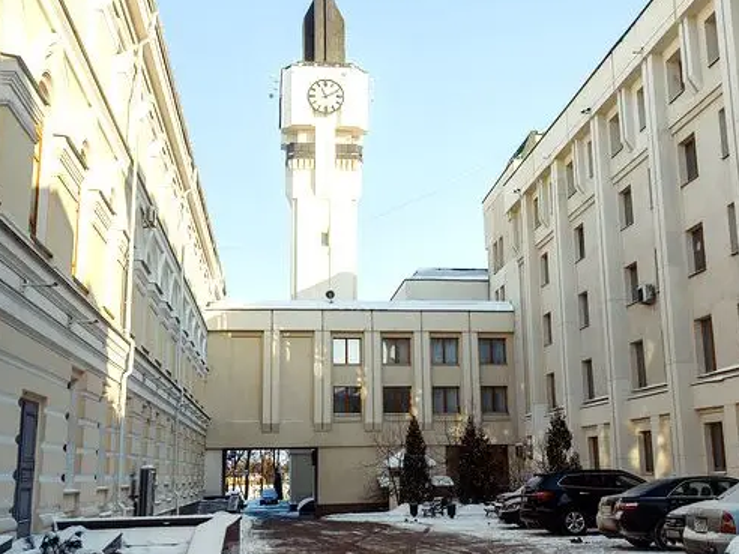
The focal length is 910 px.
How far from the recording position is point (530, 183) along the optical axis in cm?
4251

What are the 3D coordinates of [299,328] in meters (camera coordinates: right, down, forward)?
(-3.58, 2.63, 47.17)

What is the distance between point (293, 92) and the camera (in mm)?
63936

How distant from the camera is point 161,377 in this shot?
2713 centimetres

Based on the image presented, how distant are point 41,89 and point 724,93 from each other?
18098 mm

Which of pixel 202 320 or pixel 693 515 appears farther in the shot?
pixel 202 320

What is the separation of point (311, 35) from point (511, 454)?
125ft

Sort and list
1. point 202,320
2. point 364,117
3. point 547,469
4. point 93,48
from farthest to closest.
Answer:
point 364,117
point 202,320
point 547,469
point 93,48

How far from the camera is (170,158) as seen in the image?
93.3ft

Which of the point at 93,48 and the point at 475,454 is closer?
the point at 93,48

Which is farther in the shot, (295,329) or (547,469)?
(295,329)

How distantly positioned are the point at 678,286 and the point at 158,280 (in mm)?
15840

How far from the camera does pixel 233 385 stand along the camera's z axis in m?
46.8

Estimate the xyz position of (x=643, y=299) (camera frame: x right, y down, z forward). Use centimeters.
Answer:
(923, 76, 3038)

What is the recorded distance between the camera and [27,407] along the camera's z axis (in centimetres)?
1370

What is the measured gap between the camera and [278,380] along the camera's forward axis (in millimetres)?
46433

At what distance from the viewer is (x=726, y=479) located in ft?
60.7

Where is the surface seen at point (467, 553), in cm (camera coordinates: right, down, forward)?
(195, 547, 1807)

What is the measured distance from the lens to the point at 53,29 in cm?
1386

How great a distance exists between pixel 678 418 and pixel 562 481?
23.4 ft

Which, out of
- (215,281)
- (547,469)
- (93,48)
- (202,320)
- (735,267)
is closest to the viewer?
(93,48)

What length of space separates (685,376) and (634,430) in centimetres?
494

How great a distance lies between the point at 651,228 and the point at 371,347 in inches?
786
